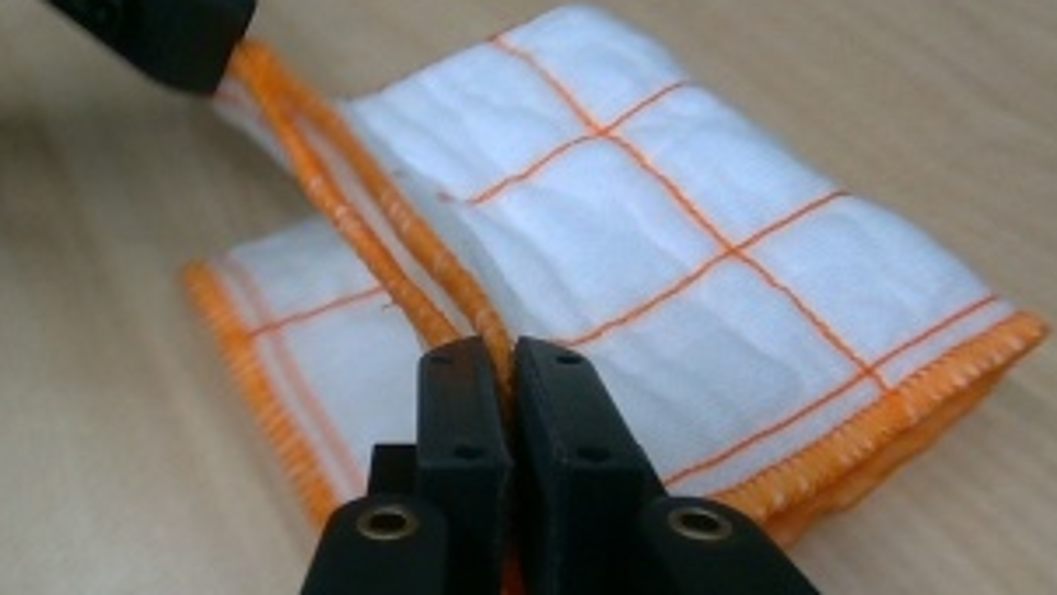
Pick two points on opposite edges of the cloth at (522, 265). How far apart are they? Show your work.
Actual span ≈ 17.6 cm
Edge pixels: (234, 250), (992, 290)
Apparent span = sqrt((992 - 234)^2 + (290 - 250)^2) = 759 px
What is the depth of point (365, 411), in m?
0.162
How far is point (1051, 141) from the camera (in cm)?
20.7
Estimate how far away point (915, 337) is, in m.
0.166
